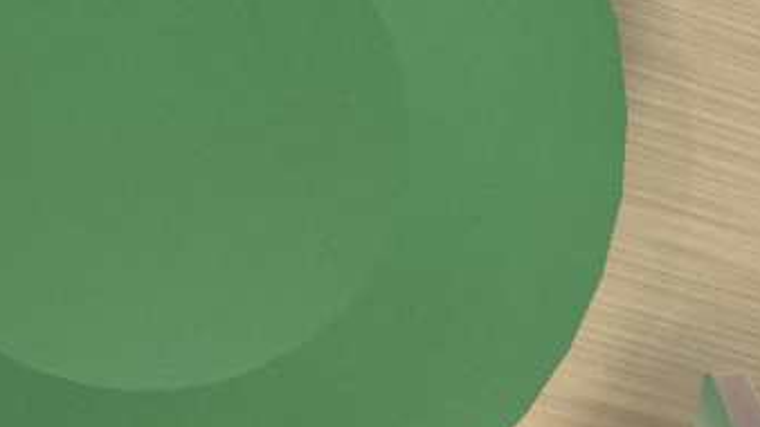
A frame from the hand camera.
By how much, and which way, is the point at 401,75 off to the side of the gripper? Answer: right by 0.7cm
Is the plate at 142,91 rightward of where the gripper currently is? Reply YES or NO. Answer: NO
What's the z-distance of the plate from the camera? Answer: 22.0cm
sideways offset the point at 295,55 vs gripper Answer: left by 1.6cm
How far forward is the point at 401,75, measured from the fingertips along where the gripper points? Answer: 12.1cm
